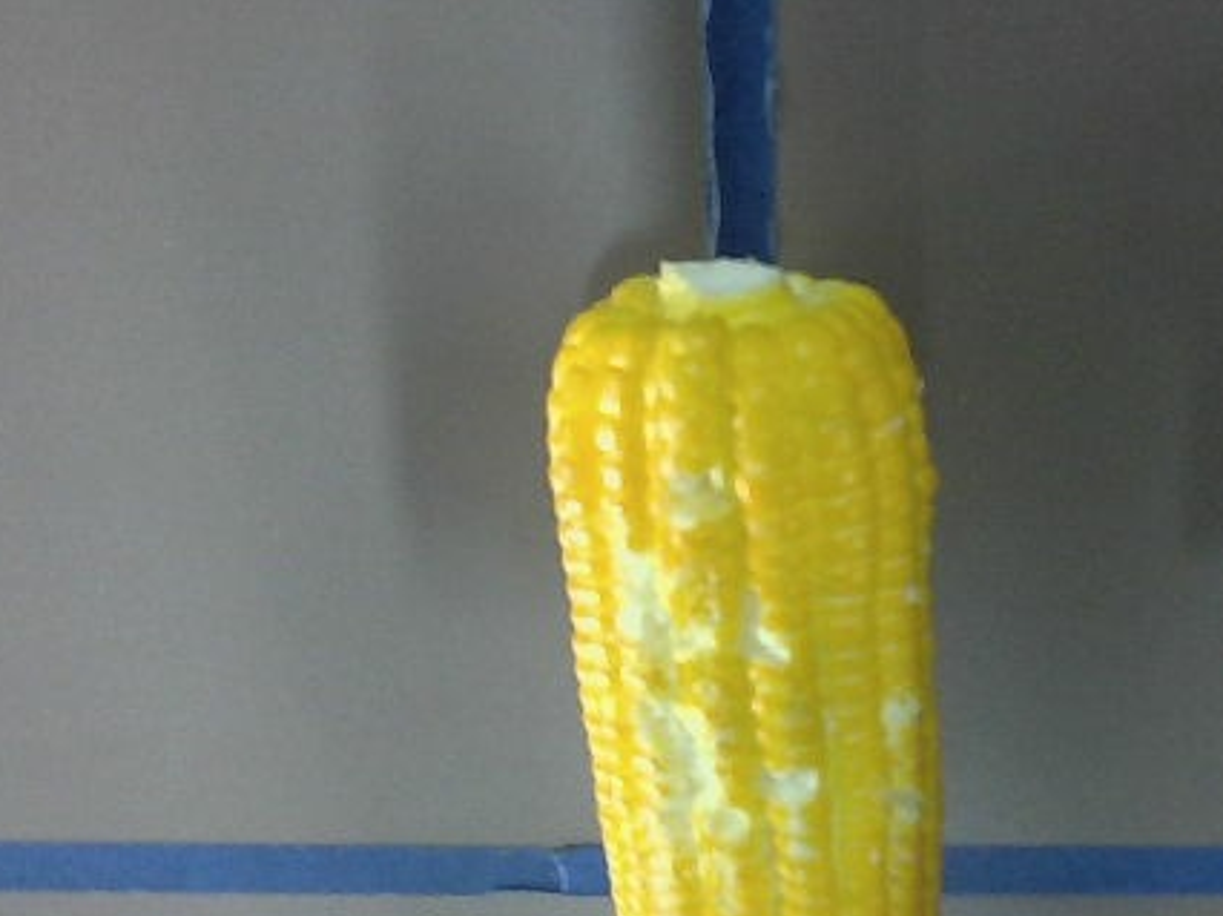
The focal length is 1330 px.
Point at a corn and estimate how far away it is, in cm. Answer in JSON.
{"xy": [739, 446], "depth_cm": 15.6}
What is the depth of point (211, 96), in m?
0.19
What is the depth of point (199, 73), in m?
0.19
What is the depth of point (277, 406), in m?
0.20
